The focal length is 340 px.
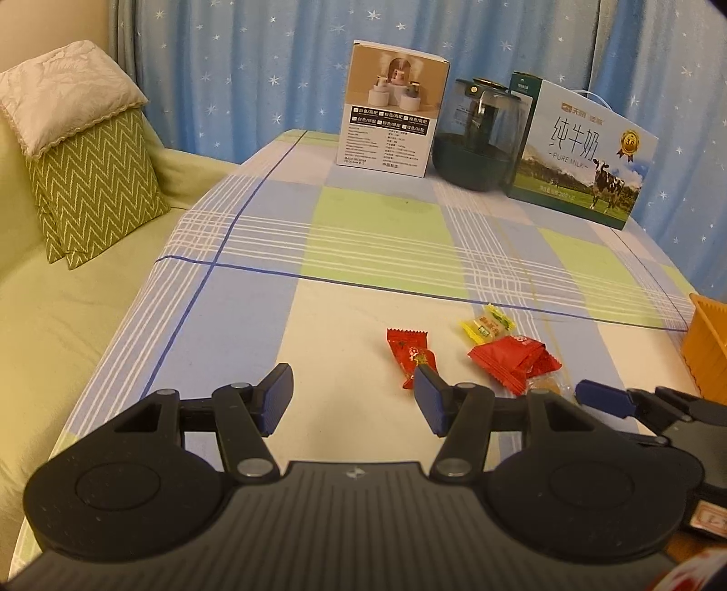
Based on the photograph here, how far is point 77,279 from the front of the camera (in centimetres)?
66.8

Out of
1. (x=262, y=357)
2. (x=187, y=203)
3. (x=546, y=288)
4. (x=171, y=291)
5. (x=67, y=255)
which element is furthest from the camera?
(x=187, y=203)

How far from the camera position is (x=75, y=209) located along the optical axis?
0.657 meters

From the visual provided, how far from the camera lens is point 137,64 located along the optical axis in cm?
83.0

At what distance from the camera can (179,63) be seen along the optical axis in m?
0.842

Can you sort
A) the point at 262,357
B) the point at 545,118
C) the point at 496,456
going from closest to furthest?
the point at 496,456, the point at 262,357, the point at 545,118

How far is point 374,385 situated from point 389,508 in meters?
0.162

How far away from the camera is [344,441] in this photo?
0.179 meters

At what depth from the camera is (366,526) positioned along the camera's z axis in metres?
0.045

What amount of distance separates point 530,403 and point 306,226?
0.287 metres

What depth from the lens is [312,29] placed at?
2.212ft

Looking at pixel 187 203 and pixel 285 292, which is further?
pixel 187 203

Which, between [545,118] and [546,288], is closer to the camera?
[546,288]

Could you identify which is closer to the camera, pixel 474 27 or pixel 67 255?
pixel 474 27

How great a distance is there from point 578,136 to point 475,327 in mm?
403

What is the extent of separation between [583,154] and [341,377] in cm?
50.9

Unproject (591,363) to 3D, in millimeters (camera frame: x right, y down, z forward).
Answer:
(209, 67, 241)

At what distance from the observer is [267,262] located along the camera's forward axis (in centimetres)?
28.5

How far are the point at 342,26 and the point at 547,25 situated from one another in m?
0.477

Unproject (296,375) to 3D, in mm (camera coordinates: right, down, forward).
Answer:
(-37, 55, 208)

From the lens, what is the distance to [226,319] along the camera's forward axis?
0.234 meters

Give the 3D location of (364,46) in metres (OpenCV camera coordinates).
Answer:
(0.013, -0.317, 0.365)

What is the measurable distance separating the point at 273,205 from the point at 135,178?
0.736 metres
